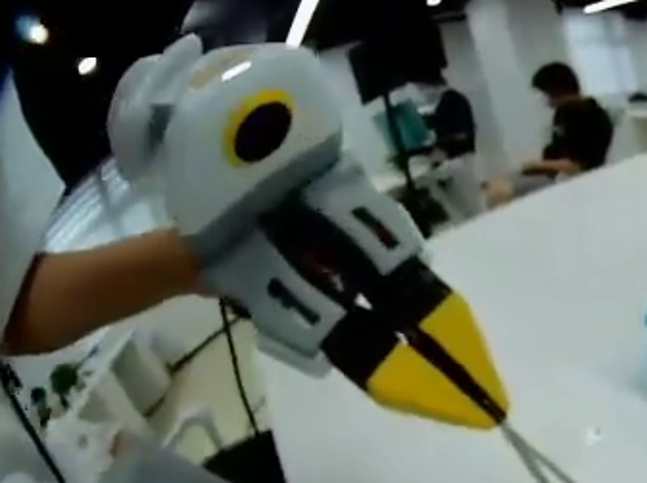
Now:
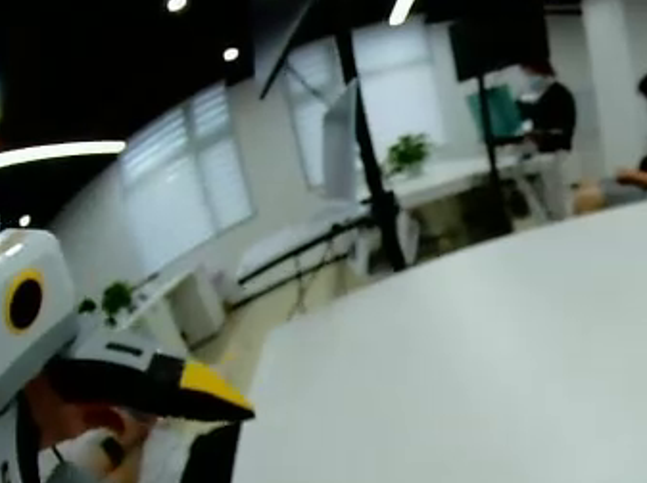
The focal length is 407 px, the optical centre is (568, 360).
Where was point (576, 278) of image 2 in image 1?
[521, 246]
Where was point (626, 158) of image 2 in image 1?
[529, 150]
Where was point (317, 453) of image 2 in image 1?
[354, 404]
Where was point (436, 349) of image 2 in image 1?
hidden
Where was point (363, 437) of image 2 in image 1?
hidden
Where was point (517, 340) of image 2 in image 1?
[490, 293]
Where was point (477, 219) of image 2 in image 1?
hidden
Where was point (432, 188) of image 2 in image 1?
hidden
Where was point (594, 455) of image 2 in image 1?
[575, 342]
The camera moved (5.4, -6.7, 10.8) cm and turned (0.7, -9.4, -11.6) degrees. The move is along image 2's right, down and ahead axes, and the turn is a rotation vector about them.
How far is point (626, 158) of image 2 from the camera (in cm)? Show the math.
In image 1: (529, 150)
Lens distortion: too large to triangulate
Depth ≈ 341.3 cm
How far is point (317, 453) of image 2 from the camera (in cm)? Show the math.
In image 1: (354, 404)
Lens distortion: too large to triangulate
Depth ≈ 28.9 cm
